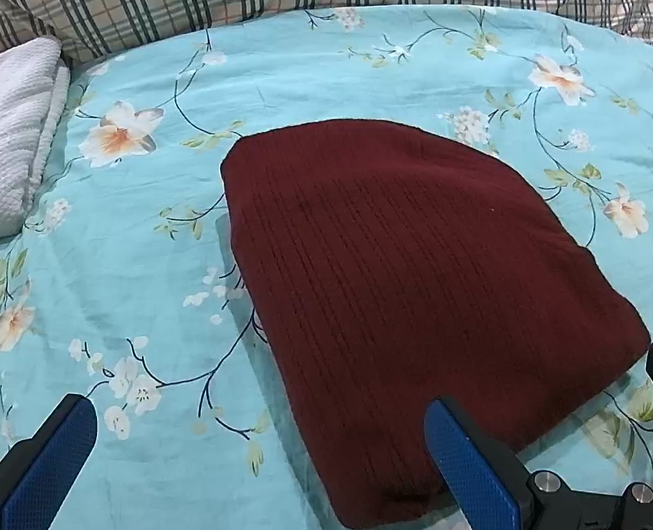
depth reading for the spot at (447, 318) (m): 0.186
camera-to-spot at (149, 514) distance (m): 0.172
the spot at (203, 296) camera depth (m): 0.268
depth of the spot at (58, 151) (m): 0.381
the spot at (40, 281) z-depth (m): 0.267
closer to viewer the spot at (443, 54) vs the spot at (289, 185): spot at (289, 185)
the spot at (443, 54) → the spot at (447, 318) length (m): 0.425
